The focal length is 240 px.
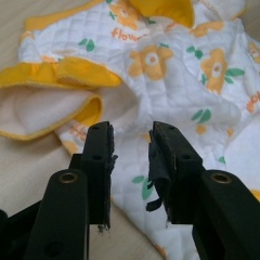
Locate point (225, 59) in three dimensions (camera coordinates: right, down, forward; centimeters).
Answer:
(6.9, -5.1, 17.5)

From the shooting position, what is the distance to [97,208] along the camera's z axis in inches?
3.03

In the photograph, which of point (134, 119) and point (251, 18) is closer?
point (134, 119)

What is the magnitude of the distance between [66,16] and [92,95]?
0.257 ft

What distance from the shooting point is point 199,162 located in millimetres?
77

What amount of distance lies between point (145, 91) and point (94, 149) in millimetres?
73

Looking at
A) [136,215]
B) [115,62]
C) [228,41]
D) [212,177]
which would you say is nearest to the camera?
[212,177]

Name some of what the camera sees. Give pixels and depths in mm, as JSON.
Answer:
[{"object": "yellow-trimmed sleeve", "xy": [39, 103], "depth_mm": 144}]

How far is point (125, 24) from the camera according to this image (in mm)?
187

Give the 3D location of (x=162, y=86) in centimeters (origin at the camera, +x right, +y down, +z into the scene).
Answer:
(1.9, -2.7, 14.5)

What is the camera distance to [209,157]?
157 millimetres

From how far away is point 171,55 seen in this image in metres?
0.149

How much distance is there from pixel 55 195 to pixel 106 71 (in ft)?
0.343

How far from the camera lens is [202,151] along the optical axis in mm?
158

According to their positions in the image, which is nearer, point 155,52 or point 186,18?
point 155,52

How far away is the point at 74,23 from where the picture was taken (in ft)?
0.581

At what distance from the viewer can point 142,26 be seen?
0.193 meters

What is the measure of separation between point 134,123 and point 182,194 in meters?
0.069
